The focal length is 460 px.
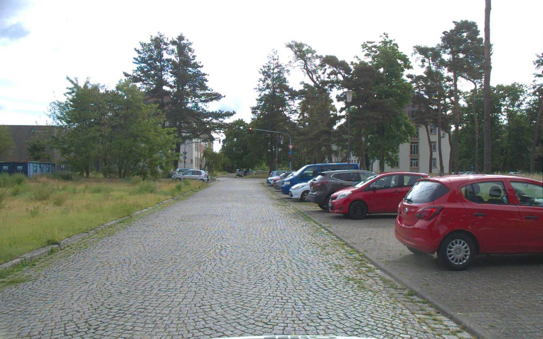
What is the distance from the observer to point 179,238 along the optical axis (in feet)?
34.3

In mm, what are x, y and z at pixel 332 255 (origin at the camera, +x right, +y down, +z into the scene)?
(1044, 1575, 8481)

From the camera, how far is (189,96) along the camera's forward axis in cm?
6640

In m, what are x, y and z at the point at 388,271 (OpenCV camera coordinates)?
(1.83, 1.63, 7.43)

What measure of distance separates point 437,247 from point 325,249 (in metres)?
2.44

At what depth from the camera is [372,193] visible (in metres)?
15.0

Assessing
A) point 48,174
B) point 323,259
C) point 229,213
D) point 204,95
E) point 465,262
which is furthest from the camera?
point 204,95

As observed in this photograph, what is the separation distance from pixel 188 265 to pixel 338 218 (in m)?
8.80

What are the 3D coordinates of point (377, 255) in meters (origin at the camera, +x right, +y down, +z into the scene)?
(1.90, 1.59, 8.56)

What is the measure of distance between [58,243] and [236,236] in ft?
12.3

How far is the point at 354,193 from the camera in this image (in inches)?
592

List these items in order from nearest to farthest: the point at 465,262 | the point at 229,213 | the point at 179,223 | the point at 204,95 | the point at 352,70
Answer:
the point at 465,262
the point at 179,223
the point at 229,213
the point at 352,70
the point at 204,95

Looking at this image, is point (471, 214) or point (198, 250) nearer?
point (471, 214)

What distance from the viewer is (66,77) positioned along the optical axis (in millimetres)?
47074

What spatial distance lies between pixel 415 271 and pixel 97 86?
46.5 m

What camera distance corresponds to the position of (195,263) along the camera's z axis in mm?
7505

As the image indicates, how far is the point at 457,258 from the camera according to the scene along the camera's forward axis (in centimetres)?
734

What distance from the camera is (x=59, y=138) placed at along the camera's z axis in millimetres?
45622

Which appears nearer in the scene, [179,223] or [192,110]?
[179,223]

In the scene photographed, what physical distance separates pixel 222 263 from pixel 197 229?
453cm

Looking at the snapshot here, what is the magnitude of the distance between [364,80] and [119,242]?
42081 millimetres

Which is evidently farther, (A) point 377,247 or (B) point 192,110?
(B) point 192,110

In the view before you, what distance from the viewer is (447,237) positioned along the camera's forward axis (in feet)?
24.3
